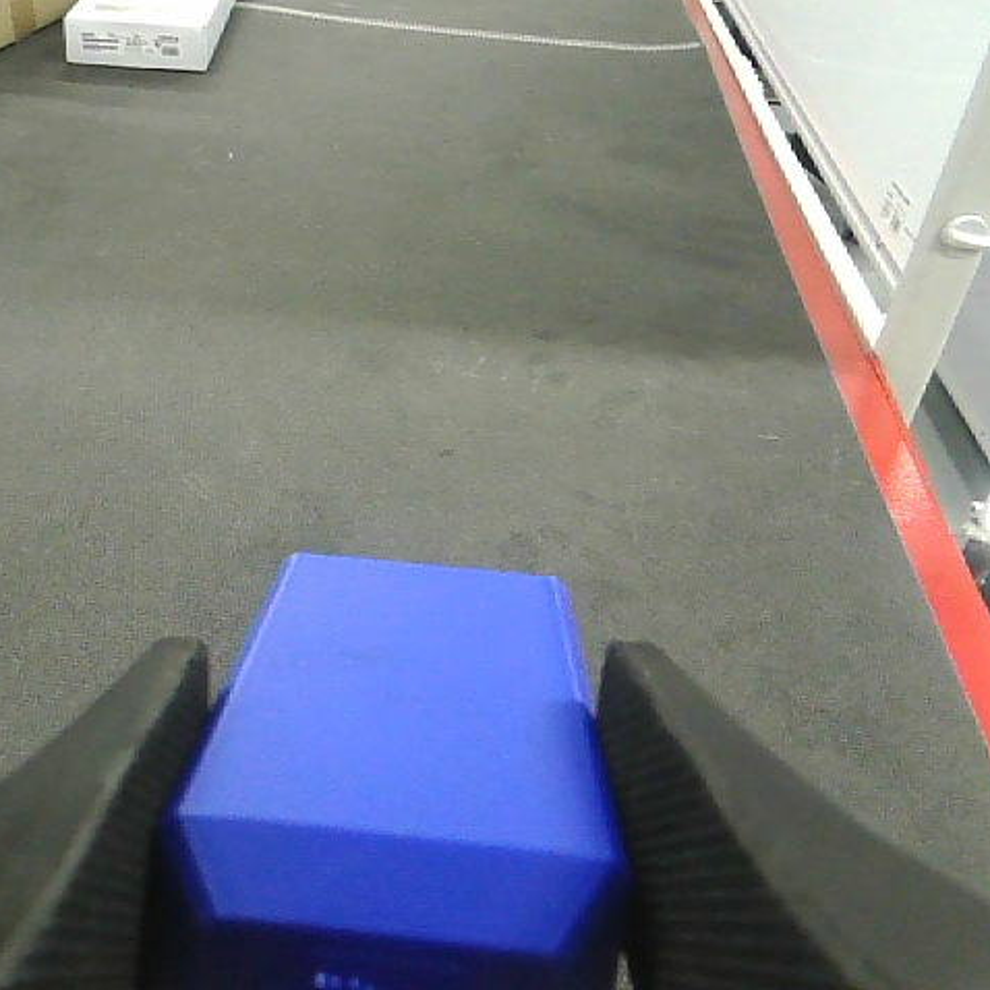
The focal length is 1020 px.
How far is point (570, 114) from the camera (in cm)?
103.0
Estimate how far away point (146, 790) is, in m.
0.090
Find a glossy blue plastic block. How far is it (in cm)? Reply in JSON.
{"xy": [390, 823], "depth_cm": 9.1}
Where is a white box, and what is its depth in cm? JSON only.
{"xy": [131, 32], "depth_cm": 103.1}
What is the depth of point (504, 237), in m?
0.790
